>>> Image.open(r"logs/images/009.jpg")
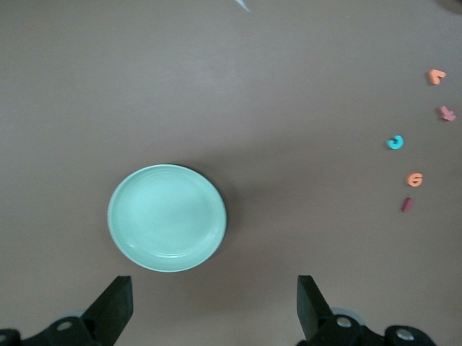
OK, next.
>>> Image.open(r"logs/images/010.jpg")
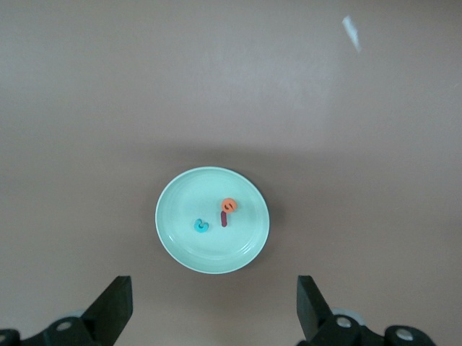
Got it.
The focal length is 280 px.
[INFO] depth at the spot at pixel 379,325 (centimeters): 54
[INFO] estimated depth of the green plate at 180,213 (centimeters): 50
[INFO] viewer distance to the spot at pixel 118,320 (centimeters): 13
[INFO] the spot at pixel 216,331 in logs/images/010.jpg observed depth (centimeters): 56
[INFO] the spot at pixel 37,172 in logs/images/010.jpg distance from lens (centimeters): 50
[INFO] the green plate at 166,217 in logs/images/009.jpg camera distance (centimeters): 50
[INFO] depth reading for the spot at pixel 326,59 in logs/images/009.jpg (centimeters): 46
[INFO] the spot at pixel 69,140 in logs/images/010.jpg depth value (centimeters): 49
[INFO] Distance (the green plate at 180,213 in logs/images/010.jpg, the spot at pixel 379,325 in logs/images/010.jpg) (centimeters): 44
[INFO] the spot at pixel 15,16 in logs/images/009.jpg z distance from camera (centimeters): 41
